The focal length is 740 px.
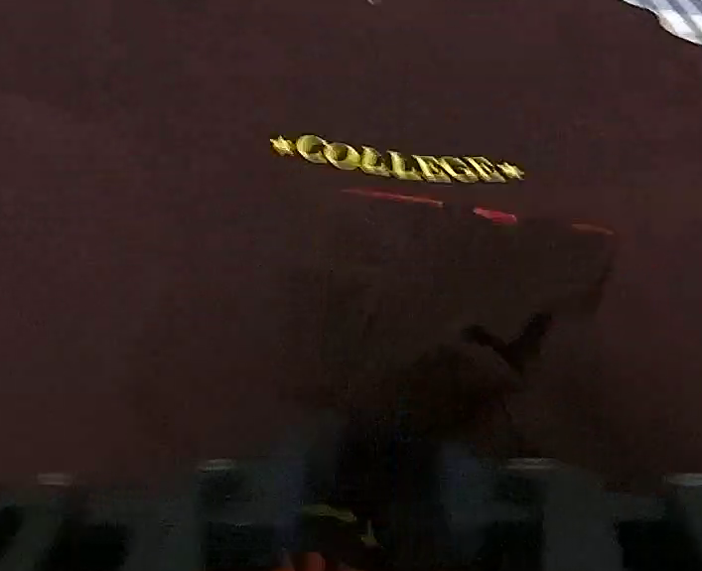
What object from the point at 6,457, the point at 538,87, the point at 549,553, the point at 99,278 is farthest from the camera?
the point at 538,87

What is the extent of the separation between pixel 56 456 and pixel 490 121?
0.241 meters

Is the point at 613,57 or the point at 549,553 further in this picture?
the point at 613,57

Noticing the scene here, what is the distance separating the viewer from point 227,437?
21.4 cm

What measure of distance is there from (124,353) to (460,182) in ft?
0.508

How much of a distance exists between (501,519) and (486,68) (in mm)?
317

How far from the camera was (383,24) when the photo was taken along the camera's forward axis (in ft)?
1.255

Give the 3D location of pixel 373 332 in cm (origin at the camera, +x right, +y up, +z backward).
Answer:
(0.7, -1.5, -23.7)

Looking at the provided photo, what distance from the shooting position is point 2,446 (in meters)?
0.206

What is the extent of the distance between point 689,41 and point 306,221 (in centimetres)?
31.1

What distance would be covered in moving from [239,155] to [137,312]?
8.7cm

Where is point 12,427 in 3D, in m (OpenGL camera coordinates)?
(-0.106, -0.045, -0.212)

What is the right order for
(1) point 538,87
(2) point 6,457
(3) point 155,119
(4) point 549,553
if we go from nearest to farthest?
(4) point 549,553
(2) point 6,457
(3) point 155,119
(1) point 538,87

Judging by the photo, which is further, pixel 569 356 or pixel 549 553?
pixel 569 356

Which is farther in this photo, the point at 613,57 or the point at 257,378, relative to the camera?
the point at 613,57

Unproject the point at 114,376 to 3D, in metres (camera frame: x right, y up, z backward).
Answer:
(-0.076, -0.030, -0.227)

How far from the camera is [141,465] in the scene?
210mm

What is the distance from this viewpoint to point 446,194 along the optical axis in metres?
0.299

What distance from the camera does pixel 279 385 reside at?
0.226 meters

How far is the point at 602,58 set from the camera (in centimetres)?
39.0

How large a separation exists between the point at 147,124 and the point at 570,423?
0.209m

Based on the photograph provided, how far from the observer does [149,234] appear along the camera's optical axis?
0.262 m

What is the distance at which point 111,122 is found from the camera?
0.302 m
